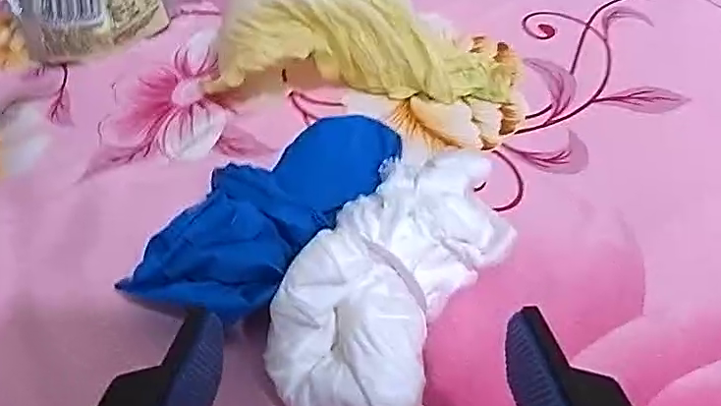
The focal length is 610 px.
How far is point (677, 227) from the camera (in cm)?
19.4
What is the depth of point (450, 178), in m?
0.177
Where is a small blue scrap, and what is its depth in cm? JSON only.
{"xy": [224, 254], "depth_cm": 15.5}
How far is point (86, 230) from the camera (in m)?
0.204
